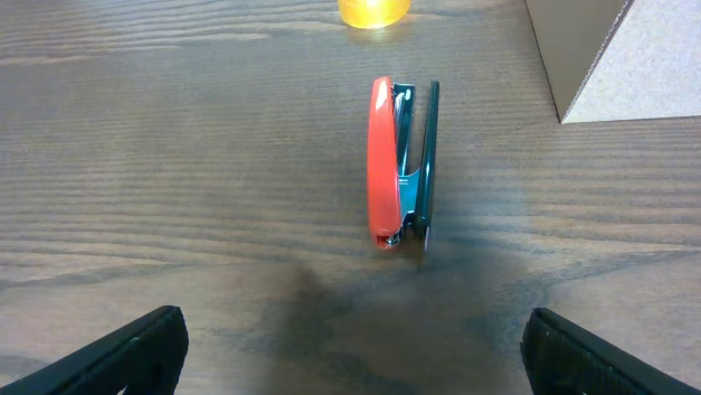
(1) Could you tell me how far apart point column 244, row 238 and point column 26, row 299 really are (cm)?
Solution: 12.8 centimeters
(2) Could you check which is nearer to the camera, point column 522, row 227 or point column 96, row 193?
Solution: Point column 522, row 227 is in front.
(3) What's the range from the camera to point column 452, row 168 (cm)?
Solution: Looks like 20.0 centimeters.
